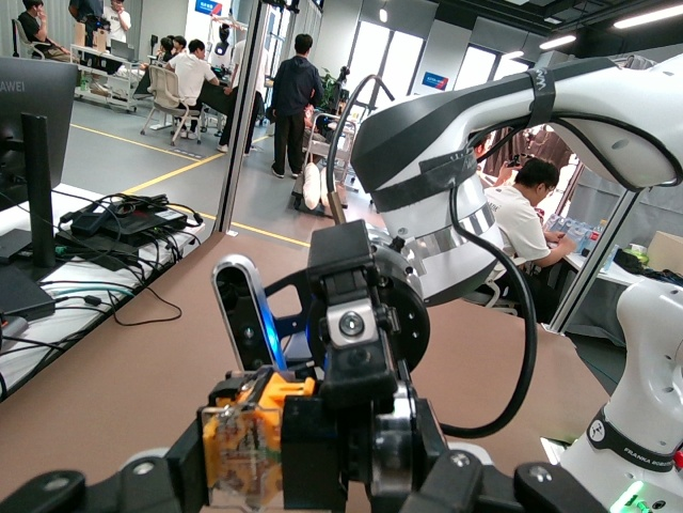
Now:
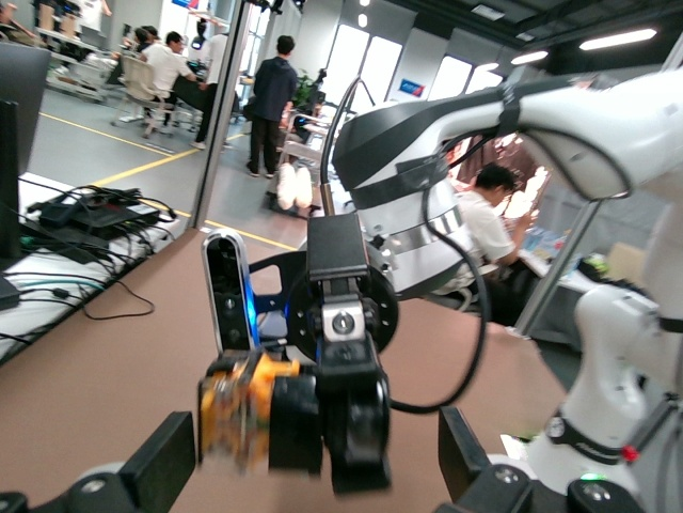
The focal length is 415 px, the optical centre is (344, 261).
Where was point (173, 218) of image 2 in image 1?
[199, 222]
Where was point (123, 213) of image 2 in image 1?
[150, 219]
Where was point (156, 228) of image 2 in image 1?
[183, 233]
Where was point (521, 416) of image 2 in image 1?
[560, 418]
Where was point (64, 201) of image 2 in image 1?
[95, 210]
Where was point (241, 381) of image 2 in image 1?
[247, 404]
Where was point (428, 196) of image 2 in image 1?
[456, 195]
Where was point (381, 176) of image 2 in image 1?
[404, 176]
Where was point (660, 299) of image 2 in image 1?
out of view
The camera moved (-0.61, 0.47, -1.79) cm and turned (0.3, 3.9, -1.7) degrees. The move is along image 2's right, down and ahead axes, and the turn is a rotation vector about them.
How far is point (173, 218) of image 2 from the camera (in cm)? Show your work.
Match in image 1: (199, 222)
Lens distortion: small
With the camera's turn undone = (199, 222) rotated by (-0.3, -3.9, 1.7) degrees = (168, 218)
Parallax in x = 168 - 173 = -5 px, too small to triangulate
Estimated depth ≈ 132.6 cm
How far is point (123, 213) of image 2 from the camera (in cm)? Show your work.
Match in image 1: (150, 219)
Lens distortion: small
With the camera's turn undone = (150, 219) rotated by (-0.3, -3.9, 1.7) degrees = (116, 213)
Parallax in x = 116 - 123 = -7 px, too small to triangulate
Estimated depth ≈ 116.7 cm
